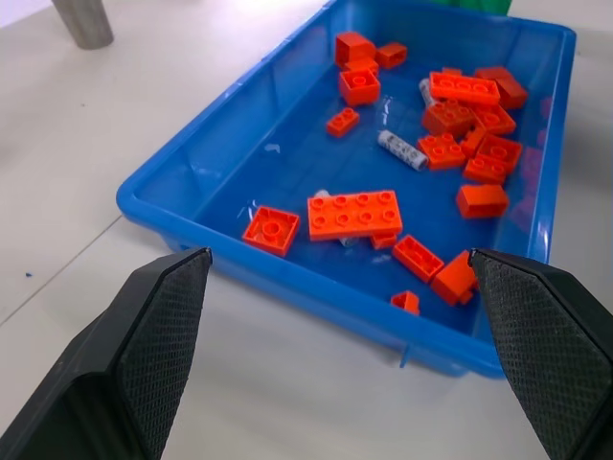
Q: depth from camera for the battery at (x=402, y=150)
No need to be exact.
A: About 30 cm
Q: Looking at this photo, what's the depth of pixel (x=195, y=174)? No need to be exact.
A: About 26 cm
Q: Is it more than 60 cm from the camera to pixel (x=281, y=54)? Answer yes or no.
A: No
